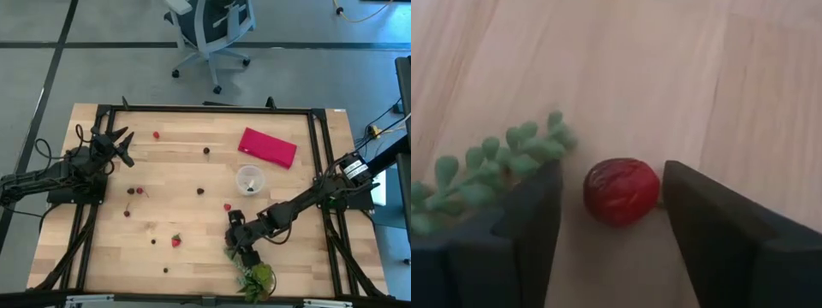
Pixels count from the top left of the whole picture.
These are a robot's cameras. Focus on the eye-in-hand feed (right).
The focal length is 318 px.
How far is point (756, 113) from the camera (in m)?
0.107
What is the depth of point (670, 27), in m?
0.119
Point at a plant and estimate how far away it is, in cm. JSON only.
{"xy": [466, 176], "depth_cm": 10.6}
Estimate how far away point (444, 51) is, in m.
0.124
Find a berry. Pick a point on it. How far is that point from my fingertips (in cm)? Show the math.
Where the fingertips would meet: pixel (613, 184), depth ≈ 10.9 cm
Berry: pixel (622, 191), depth ≈ 9.1 cm
Forward = object depth - fingertip depth = 9.1 - 10.9 = -1.8 cm
Right of the fingertips ≈ 0.0 cm
Down from the fingertips ≈ -0.1 cm
Total distance = √(forward² + right² + down²) = √((-1.8)² + 0.0² + (-0.1)²) = 1.8 cm
